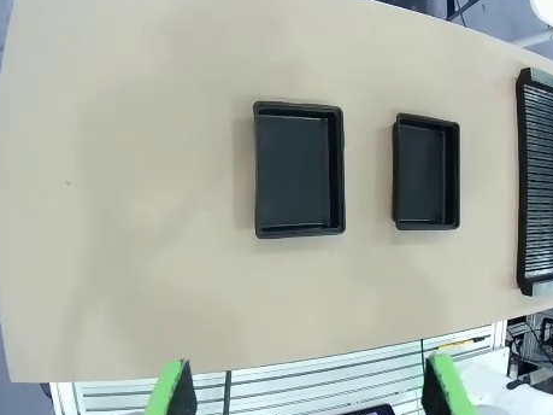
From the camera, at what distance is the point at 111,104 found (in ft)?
1.801

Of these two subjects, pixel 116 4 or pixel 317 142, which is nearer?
pixel 116 4

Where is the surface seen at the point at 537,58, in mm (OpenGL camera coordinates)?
(592, 354, -830)

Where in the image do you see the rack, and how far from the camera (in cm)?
(546, 180), 81.0 cm

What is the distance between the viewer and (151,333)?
1.875 ft

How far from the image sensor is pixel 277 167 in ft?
2.063

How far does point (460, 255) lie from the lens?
752 mm

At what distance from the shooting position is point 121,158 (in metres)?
0.556

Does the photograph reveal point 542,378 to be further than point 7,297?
Yes

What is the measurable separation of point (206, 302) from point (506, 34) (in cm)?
224.8

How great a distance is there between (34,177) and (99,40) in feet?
0.673

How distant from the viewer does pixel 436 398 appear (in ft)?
0.387

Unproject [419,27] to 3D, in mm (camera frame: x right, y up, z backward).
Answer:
(254, 331, -713)

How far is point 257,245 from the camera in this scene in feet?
2.040

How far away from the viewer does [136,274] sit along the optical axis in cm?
56.5

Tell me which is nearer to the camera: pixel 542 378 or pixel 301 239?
pixel 301 239

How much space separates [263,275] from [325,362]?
12.04 inches

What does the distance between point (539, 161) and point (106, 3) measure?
0.860m
